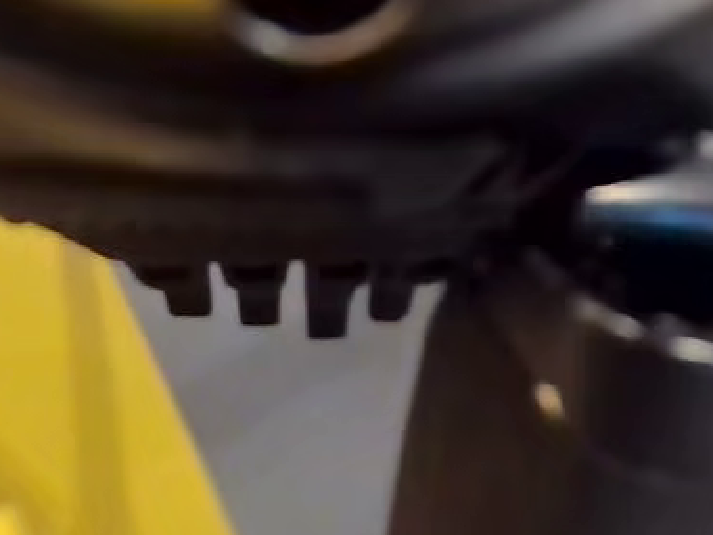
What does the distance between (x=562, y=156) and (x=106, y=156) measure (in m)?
0.039

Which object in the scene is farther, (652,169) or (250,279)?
(250,279)

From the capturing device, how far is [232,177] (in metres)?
0.052

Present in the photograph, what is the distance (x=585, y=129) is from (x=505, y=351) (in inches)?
0.76

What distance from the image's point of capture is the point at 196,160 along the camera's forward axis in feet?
0.165

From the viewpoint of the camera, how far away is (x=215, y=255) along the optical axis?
2.83 inches

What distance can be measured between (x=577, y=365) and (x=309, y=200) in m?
0.028

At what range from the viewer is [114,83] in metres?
0.047

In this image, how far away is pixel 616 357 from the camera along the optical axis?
0.152ft

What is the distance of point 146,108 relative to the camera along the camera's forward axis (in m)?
0.048

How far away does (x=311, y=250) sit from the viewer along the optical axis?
70 millimetres

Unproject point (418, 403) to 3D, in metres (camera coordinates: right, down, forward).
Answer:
(0.007, 0.015, 0.064)

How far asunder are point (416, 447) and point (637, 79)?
0.039 metres

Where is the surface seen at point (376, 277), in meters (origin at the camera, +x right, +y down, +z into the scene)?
(0.003, 0.002, 0.091)

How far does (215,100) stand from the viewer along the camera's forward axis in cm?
4.7

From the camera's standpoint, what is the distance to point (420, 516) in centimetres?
6.1

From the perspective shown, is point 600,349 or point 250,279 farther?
point 250,279

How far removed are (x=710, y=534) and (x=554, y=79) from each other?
0.037 m

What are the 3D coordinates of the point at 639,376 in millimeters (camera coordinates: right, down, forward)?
(21, 9, 46)

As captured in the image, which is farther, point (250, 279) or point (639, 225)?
point (250, 279)
